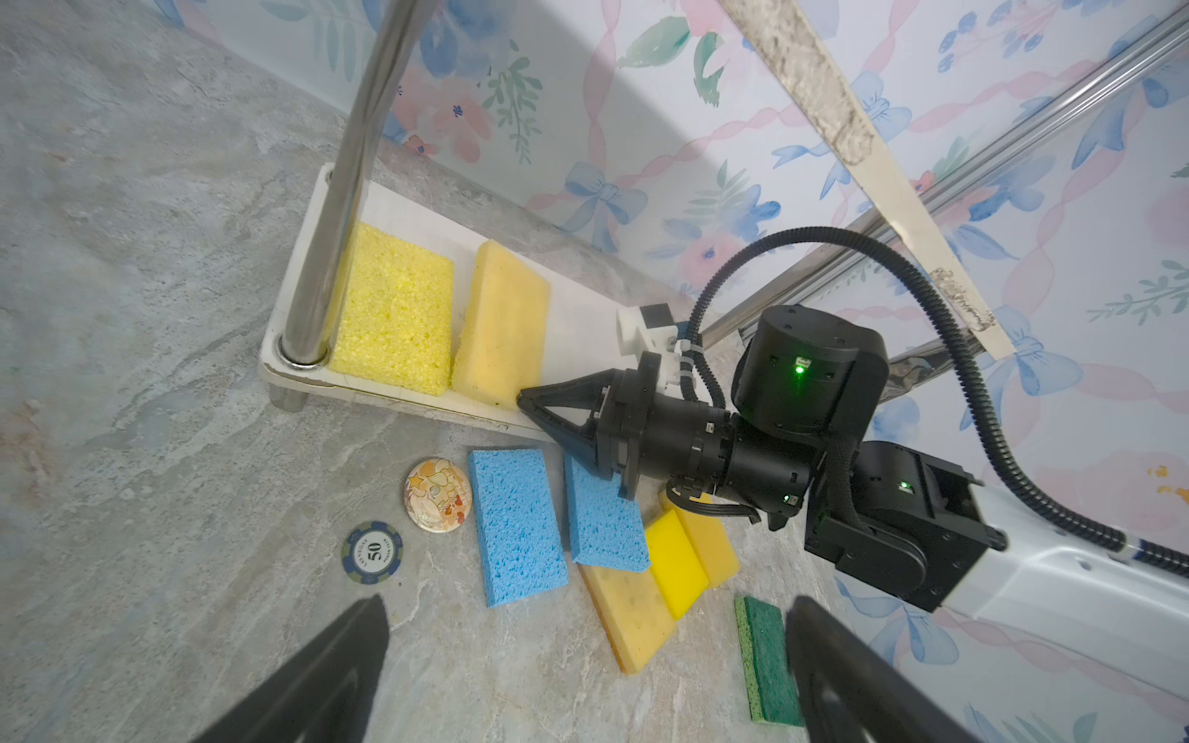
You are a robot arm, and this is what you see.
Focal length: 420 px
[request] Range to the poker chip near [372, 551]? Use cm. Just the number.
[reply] 29.7
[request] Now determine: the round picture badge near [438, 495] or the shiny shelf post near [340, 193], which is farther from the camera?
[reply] round picture badge
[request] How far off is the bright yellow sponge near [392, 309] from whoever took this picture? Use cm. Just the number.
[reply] 30.6
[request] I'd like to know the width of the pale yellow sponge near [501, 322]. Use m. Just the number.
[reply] 0.075
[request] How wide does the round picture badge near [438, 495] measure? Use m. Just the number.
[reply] 0.055
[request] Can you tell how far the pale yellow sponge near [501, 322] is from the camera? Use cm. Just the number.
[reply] 36.0
